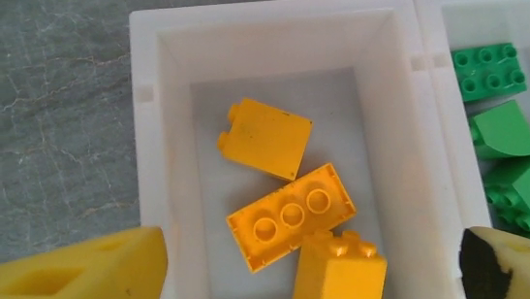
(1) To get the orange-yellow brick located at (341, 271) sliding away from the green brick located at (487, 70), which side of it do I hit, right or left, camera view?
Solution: right
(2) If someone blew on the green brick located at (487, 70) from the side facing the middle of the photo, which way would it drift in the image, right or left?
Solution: right
